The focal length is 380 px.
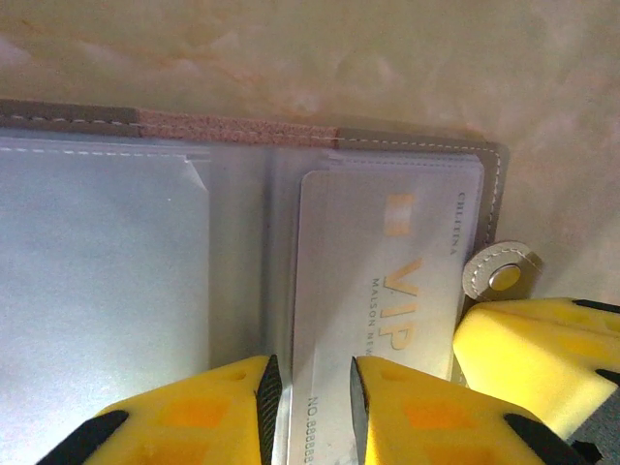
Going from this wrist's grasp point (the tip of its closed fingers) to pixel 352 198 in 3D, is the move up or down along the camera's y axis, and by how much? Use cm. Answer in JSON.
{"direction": "up", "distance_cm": 3.8}

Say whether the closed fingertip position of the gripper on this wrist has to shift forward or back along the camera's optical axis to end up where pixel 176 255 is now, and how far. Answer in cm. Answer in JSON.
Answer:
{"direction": "back", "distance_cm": 2.0}

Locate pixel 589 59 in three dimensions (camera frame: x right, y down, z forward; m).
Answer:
(0.093, -0.057, 0.126)

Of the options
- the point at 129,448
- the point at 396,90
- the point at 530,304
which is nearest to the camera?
the point at 129,448

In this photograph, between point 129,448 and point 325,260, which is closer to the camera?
point 129,448

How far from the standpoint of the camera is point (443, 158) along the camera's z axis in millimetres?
102

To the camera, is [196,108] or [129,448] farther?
[196,108]

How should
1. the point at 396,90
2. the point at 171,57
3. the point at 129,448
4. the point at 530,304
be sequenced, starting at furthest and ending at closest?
the point at 530,304 → the point at 396,90 → the point at 171,57 → the point at 129,448

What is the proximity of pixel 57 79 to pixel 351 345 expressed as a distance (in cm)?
8.7

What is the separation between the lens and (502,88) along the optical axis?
113 millimetres

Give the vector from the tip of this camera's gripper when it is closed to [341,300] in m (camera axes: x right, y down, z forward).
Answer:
(0.007, -0.013, 0.000)

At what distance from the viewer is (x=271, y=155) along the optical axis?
81 millimetres

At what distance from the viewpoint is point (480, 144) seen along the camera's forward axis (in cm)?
11.4

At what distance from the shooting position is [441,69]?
0.103 metres

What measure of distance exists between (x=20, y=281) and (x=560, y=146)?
0.155 meters

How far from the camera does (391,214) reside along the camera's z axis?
9.6 centimetres

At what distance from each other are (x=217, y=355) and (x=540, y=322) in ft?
0.291

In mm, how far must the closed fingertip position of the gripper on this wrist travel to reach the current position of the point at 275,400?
15

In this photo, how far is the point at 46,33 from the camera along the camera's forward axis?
67mm

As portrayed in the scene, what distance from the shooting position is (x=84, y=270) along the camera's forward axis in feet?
0.226

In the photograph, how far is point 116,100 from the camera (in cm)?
7.4

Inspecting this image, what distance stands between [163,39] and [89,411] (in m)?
0.076

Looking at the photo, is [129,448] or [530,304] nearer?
[129,448]

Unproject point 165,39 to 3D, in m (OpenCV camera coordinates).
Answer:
(-0.029, -0.038, 0.075)

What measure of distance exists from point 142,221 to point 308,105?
46 mm

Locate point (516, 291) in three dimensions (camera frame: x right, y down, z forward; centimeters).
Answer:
(6.7, 1.9, 12.3)

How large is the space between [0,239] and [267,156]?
0.049 meters
